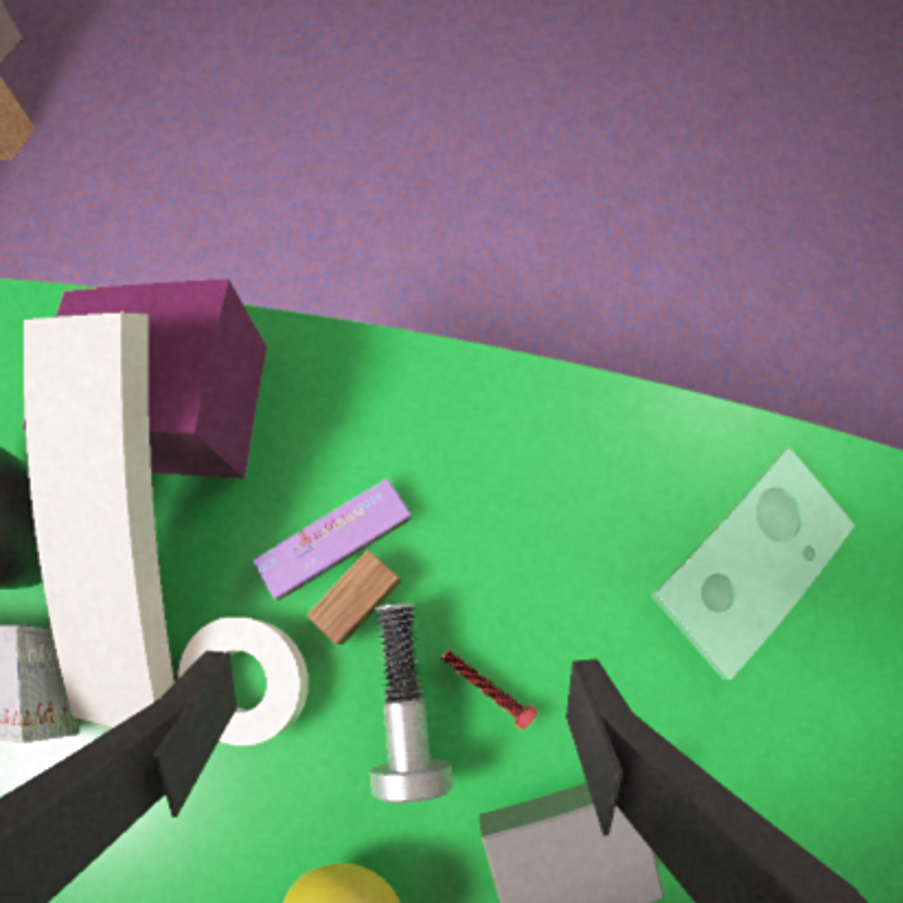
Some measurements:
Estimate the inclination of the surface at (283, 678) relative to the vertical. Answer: 90 deg
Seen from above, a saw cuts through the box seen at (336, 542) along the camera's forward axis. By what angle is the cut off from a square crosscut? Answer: 33 deg
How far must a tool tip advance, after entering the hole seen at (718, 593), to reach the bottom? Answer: 0.2 inches
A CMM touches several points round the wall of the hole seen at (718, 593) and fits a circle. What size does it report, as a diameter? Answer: 0.8 inches
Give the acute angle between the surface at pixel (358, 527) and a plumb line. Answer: 90 deg
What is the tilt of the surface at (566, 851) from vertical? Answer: 90 deg
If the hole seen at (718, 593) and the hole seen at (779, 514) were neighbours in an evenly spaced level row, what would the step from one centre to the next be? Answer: 2.3 inches
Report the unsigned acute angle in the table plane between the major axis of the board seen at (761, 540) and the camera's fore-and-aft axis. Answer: 50 deg
